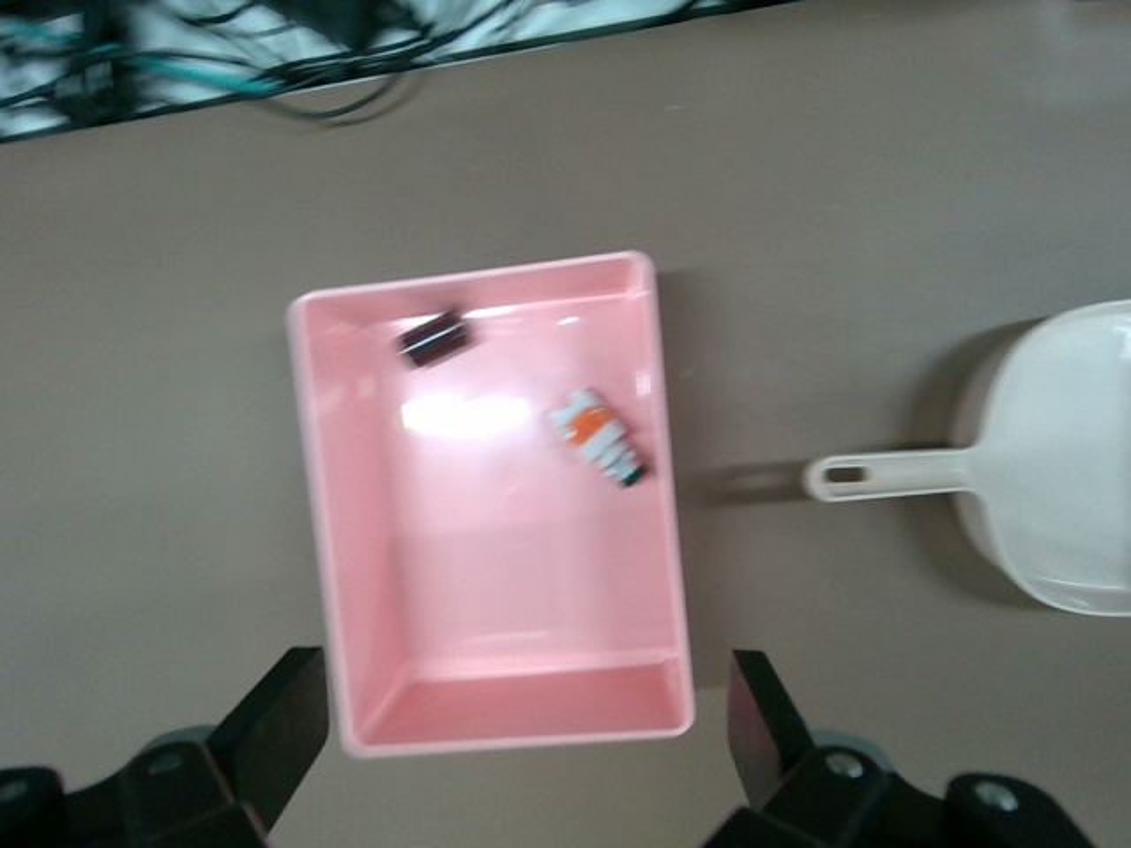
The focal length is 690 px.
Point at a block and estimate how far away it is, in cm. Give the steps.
Position in the image: (596, 437)
Endpoints: (566, 404), (639, 478)
Span in the image = √((639 - 566)² + (478 - 404)²) = 104 px
True span ≈ 8.2 cm
Depth = focal length × true span / span in the image = 690 × 8.2 / 104 = 54.4 cm
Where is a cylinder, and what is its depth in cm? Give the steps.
Position in the image: (433, 338)
Endpoints: (403, 355), (467, 324)
Span in the image = √((467 - 403)² + (355 - 324)²) = 71 px
True span ≈ 5.6 cm
Depth = focal length × true span / span in the image = 690 × 5.6 / 71 = 54.4 cm
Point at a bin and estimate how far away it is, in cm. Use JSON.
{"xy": [456, 566], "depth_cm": 56.5}
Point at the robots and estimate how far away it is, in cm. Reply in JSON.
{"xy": [269, 739], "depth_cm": 12.3}
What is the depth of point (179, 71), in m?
0.563
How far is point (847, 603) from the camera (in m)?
0.544
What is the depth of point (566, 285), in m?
0.501
